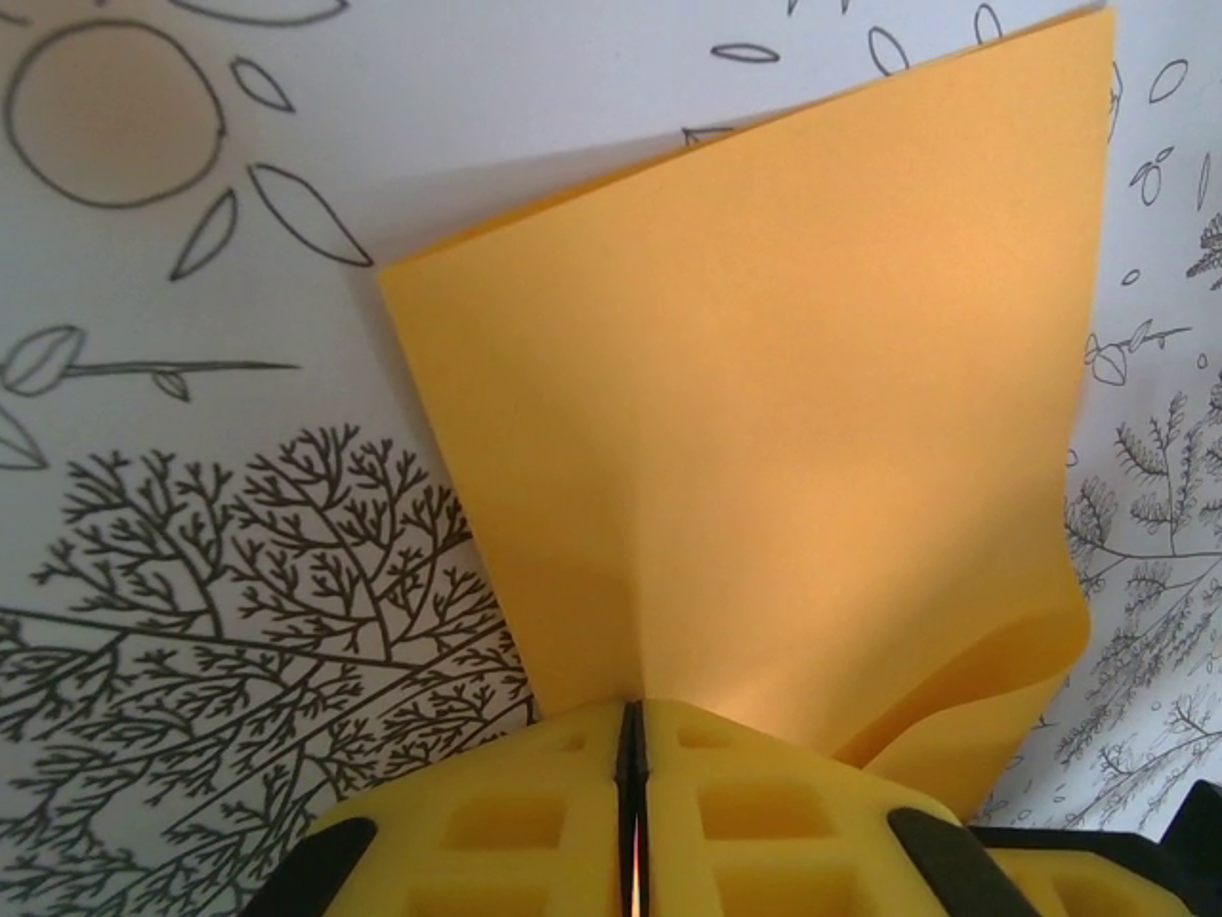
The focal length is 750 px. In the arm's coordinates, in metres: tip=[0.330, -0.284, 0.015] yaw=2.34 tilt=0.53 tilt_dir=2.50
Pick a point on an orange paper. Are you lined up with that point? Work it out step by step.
Orange paper: pixel (749, 386)
Spot straight below the gripper: (630, 730)
Gap right in the picture ≈ 0.016 m
Gap up in the picture ≈ 0.043 m
Picture right, in the arm's axes = (cos(yaw), sin(yaw)) = (cos(2.34), sin(2.34)) = (-0.696, 0.718)
Picture up, in the arm's axes = (-sin(yaw), cos(yaw)) = (-0.718, -0.696)
Move = gap right · picture right + gap up · picture up = 0.016 · (-0.696, 0.718) + 0.043 · (-0.718, -0.696) = (-0.042, -0.018) m
Target = tip + move = (0.330, -0.284) + (-0.042, -0.018) = (0.288, -0.302) m
Length of the move = √((-0.042)² + (-0.018)²) = 0.046 m
Lined up (within 0.02 m)? 0.046 ≥ 0.02, so no
